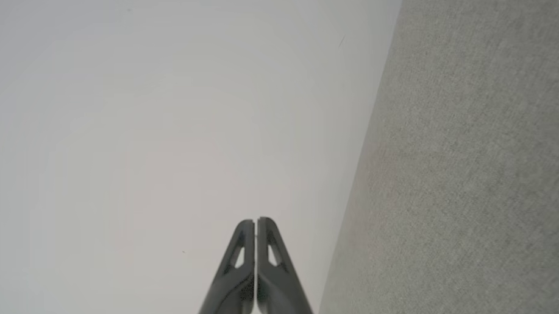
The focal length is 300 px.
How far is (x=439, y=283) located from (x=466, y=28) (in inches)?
7.03

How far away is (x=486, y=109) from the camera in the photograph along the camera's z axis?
0.195 meters

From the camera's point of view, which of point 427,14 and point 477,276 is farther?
point 427,14

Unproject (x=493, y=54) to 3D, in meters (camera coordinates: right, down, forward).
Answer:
(0.127, -0.061, 0.193)

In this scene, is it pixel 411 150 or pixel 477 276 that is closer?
pixel 477 276

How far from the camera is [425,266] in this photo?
23.8 centimetres

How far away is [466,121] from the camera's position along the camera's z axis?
0.210 meters

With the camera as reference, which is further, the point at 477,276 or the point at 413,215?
the point at 413,215

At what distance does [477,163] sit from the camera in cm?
19.6

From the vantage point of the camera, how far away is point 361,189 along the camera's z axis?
0.398 meters

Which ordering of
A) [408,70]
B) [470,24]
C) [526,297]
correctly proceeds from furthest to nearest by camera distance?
[408,70]
[470,24]
[526,297]

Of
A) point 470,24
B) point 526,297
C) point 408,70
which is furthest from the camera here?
point 408,70

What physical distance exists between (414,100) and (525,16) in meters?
0.114

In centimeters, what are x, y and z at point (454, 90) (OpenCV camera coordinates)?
(12.3, -4.7, 22.8)

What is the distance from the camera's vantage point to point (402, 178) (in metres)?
0.288

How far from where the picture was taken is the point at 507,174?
174mm

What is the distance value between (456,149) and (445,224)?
0.053m

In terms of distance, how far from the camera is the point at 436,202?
0.763 feet

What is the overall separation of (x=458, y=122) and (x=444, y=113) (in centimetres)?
2.0

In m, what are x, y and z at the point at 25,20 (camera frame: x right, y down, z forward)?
(-0.382, -0.208, 0.423)

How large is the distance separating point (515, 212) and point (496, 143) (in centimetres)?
4.0

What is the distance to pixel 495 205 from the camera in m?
0.180
